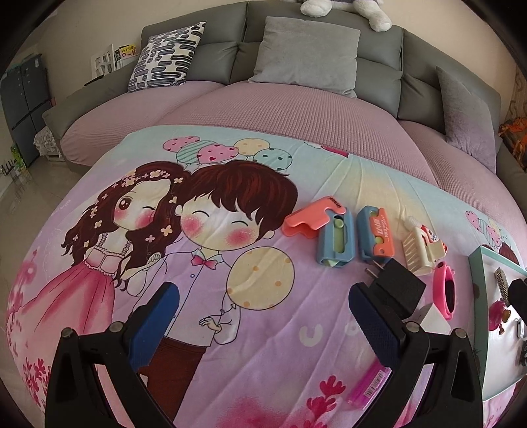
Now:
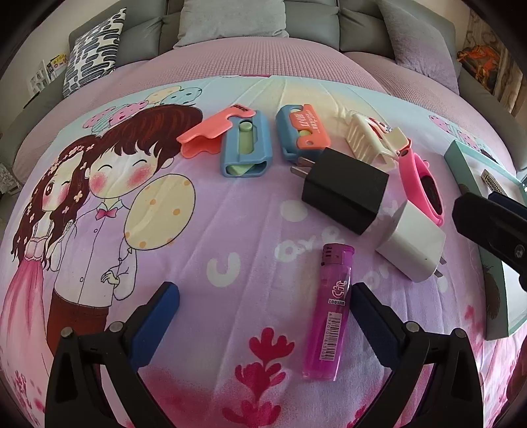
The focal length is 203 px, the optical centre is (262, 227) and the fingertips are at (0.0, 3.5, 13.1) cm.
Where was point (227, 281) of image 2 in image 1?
[312, 343]
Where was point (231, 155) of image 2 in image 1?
[328, 251]
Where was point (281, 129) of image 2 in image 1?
[361, 229]
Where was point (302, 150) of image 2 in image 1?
[375, 256]
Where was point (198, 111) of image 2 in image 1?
[293, 186]
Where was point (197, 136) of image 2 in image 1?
[302, 223]
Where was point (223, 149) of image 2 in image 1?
[322, 242]
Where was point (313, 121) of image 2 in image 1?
[385, 229]
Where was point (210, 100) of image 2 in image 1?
[301, 174]
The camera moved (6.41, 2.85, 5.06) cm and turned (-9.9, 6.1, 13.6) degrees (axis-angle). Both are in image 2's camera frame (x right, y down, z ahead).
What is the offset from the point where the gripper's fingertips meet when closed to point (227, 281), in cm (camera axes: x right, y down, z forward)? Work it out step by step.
Match in image 1: (312, 343)
Lens distortion: too large to triangulate
Estimated depth ≈ 11.2 cm
Right of the camera = (x - centre x) * depth / focal length = (227 - 262) * 11.2 / 203 = -1.9 cm
Down from the camera = (y - centre y) * depth / focal length = (281 - 227) * 11.2 / 203 = 3.0 cm
From the fingertips = (right, down, depth) - fingertips = (-1.9, 3.0, 11.2) - (0.0, 3.5, 13.1) = (-1.9, -0.5, -1.9) cm
Between the fingers? maybe
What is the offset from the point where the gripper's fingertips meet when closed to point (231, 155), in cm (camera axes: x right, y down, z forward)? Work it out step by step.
Match in image 1: (328, 251)
Lens distortion: too large to triangulate
Estimated depth ≈ 13.7 cm
Right of the camera ≈ -2.2 cm
Down from the camera ≈ -5.1 cm
From the fingertips = (right, down, depth) - fingertips = (-2.2, -5.1, 13.7) - (0.0, 3.5, 13.1) = (-2.2, -8.6, 0.6) cm
Between the fingers? no
